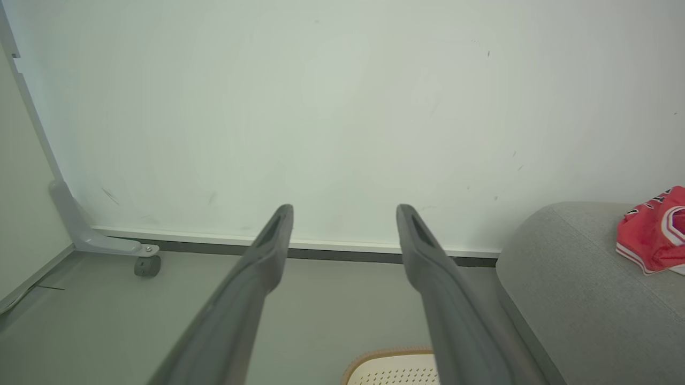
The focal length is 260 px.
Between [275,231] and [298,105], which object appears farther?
[298,105]

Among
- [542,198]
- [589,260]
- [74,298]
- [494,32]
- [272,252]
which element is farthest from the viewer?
[542,198]

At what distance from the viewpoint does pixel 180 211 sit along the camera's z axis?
2.178 ft

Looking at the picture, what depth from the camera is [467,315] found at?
0.213 feet

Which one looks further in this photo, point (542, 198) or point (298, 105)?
point (542, 198)

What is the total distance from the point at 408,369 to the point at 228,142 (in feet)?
1.923

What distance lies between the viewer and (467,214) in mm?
714

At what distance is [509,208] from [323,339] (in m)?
0.602

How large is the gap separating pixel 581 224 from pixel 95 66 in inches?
40.13

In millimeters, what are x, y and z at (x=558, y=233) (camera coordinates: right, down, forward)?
(432, 62, 504)

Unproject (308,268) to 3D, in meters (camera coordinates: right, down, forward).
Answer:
(-0.100, 0.187, 0.738)

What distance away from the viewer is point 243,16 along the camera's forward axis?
18.45 inches

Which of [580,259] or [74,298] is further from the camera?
[74,298]

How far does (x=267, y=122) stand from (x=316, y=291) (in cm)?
43.7

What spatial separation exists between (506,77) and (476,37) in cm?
11.4

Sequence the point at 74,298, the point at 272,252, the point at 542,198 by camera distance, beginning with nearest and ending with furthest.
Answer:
the point at 272,252 < the point at 74,298 < the point at 542,198

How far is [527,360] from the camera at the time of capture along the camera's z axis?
53.2 centimetres

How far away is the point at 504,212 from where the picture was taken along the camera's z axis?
2.346 ft

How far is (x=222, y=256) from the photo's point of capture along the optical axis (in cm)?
72.4

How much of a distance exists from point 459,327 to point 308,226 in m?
0.658

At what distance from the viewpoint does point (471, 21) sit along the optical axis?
487 mm

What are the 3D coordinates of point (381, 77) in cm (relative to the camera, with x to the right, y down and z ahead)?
(8.0, -26.2, 53.3)

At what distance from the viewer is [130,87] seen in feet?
1.689
